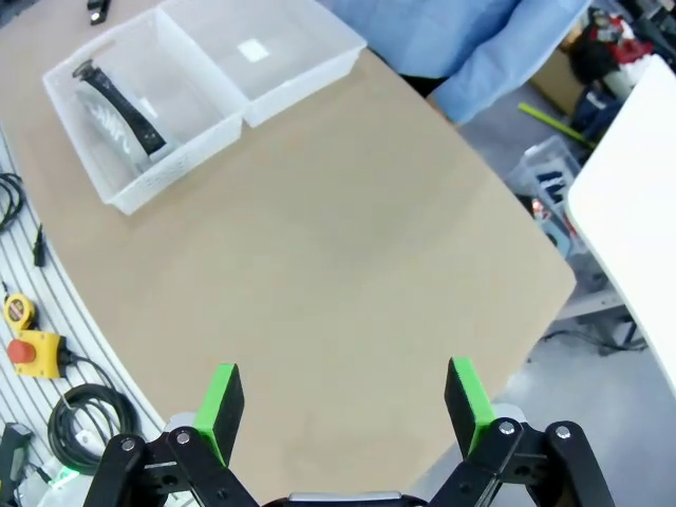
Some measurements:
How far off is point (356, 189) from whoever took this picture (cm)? Roughly 53.0 cm
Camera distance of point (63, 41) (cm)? Roughly 51.7 cm
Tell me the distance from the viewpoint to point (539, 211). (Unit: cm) Roughly 115.4 cm
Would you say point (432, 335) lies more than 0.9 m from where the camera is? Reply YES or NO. NO
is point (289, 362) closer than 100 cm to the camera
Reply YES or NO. YES
